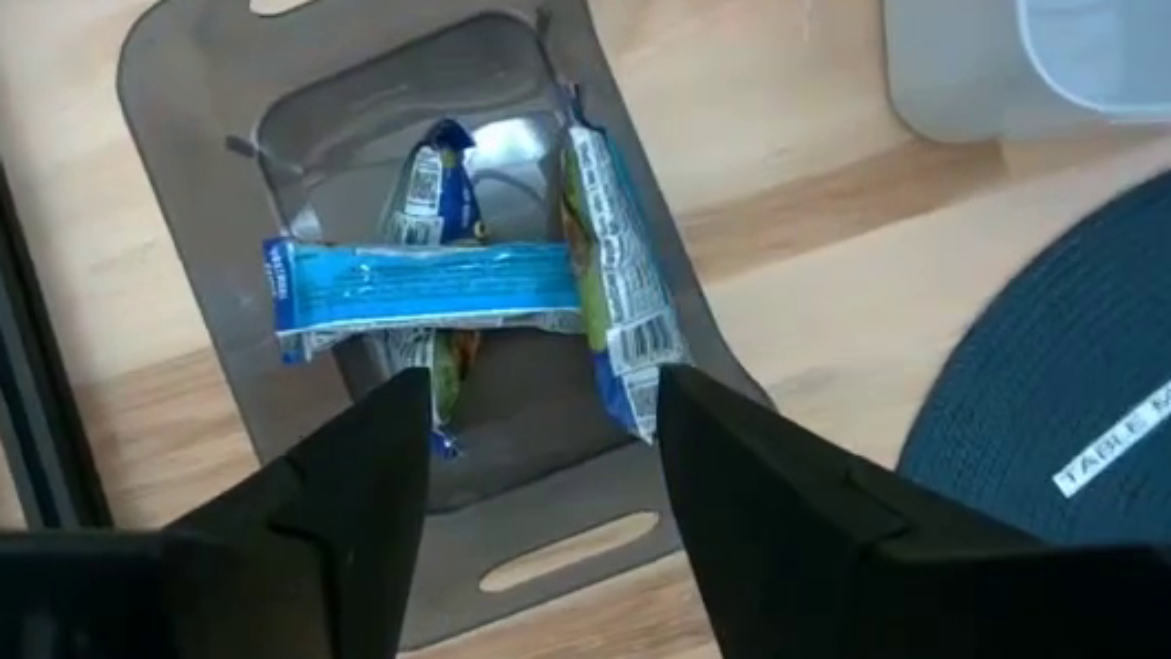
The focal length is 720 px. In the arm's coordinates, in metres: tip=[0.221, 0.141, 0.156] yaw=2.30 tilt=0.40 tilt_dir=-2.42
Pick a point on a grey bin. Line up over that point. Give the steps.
Grey bin: pixel (286, 102)
Going straight down, the gripper lands at: (511, 348)
Gap right in the picture ≈ -0.086 m
Gap up in the picture ≈ 0.093 m
Picture right, in the arm's axes = (cos(yaw), sin(yaw)) = (cos(2.30), sin(2.30)) = (-0.666, 0.746)
Picture up, in the arm's axes = (-sin(yaw), cos(yaw)) = (-0.746, -0.666)
Move = gap right × picture right + gap up × picture up = -0.086 × (-0.666, 0.746) + 0.093 × (-0.746, -0.666) = (-0.012, -0.126) m
New position = tip + move = (0.221, 0.141) + (-0.012, -0.126) = (0.209, 0.015) m
Distance to move = √((-0.012)² + (-0.126)²) = 0.127 m
Already lined up (within 0.02 m)? 0.127 ≥ 0.02, so no
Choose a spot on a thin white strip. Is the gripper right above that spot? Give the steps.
Thin white strip: pixel (1154, 412)
Going straight down, the gripper lands at: (511, 348)
Gap right in the picture ≈ 0.243 m
Gap up in the picture ≈ -0.025 m
Picture right, in the arm's axes = (cos(yaw), sin(yaw)) = (cos(2.30), sin(2.30)) = (-0.666, 0.746)
Picture up, in the arm's axes = (-sin(yaw), cos(yaw)) = (-0.746, -0.666)
Move = gap right × picture right + gap up × picture up = 0.243 × (-0.666, 0.746) + (-0.025) × (-0.746, -0.666) = (-0.143, 0.198) m
New position = tip + move = (0.221, 0.141) + (-0.143, 0.198) = (0.078, 0.339) m
Distance to move = √((-0.143)² + 0.198²) = 0.244 m
Lined up (within 0.02 m)? 0.244 ≥ 0.02, so no
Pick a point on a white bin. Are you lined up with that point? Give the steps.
White bin: pixel (977, 67)
Going straight down, the gripper lands at: (511, 348)
Gap right in the picture ≈ 0.137 m
Gap up in the picture ≈ 0.086 m
Picture right, in the arm's axes = (cos(yaw), sin(yaw)) = (cos(2.30), sin(2.30)) = (-0.666, 0.746)
Picture up, in the arm's axes = (-sin(yaw), cos(yaw)) = (-0.746, -0.666)
Move = gap right × picture right + gap up × picture up = 0.137 × (-0.666, 0.746) + 0.086 × (-0.746, -0.666) = (-0.155, 0.045) m
New position = tip + move = (0.221, 0.141) + (-0.155, 0.045) = (0.066, 0.186) m
Distance to move = √((-0.155)² + 0.045²) = 0.161 m
Lined up (within 0.02 m)? 0.161 ≥ 0.02, so no
